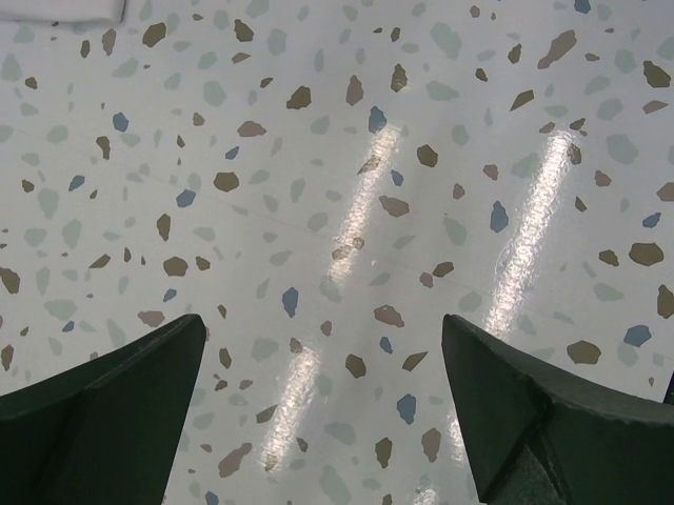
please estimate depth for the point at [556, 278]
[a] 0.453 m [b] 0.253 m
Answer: b
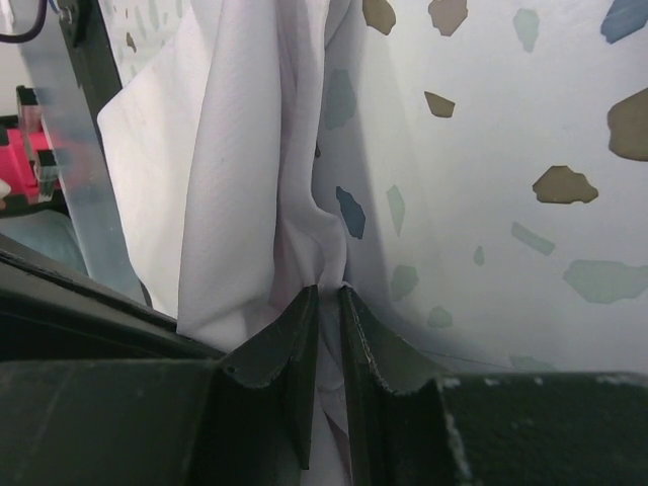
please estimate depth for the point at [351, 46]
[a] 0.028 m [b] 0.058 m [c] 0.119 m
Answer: c
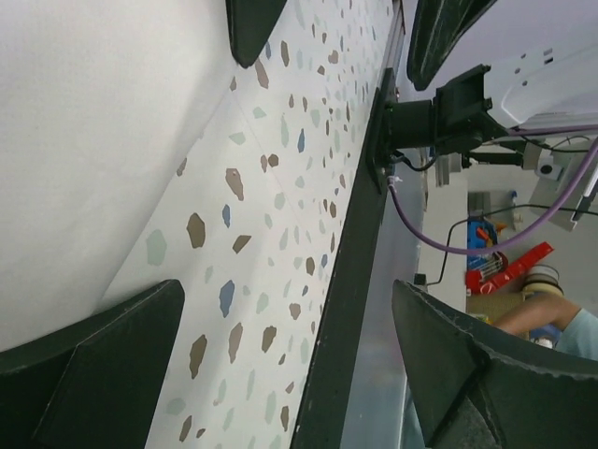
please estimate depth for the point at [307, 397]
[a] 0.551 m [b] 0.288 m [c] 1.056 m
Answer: b
